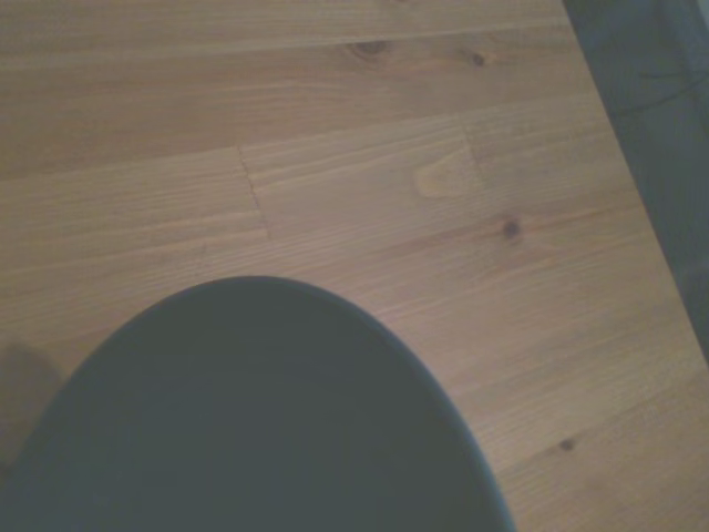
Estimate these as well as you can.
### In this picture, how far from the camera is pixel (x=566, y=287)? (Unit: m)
0.384 metres or so.

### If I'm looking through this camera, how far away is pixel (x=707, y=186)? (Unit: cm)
Looks like 95.4 centimetres.

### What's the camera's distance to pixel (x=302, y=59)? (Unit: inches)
It's about 13.6 inches away.

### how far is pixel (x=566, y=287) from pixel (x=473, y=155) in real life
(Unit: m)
Around 0.091 metres, point to point.

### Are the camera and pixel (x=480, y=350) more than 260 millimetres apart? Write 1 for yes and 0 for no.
1

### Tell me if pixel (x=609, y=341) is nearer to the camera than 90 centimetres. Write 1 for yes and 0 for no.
1

